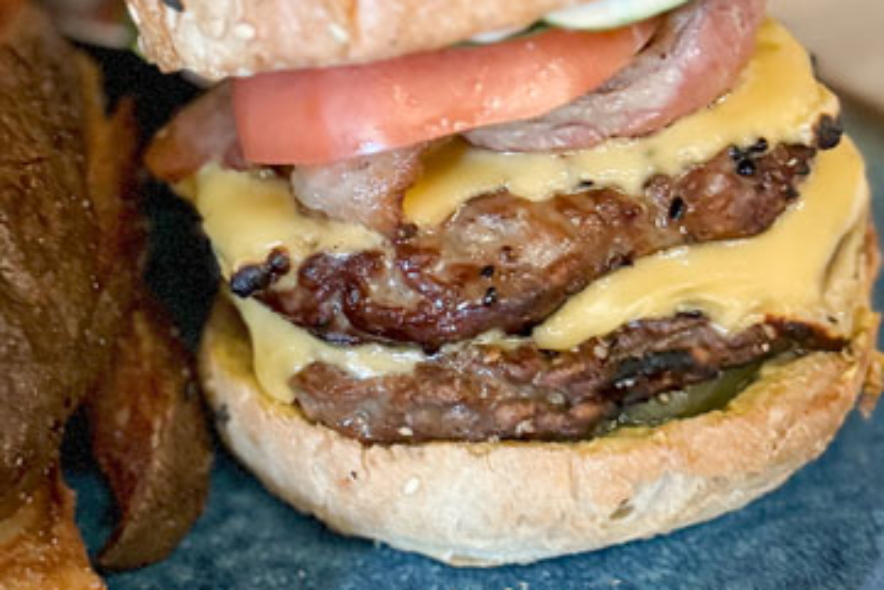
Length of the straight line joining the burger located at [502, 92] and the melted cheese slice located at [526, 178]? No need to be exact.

2 cm

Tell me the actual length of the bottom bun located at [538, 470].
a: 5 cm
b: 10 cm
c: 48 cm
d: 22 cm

b: 10 cm

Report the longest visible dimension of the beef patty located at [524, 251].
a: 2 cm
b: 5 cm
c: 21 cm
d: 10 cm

d: 10 cm

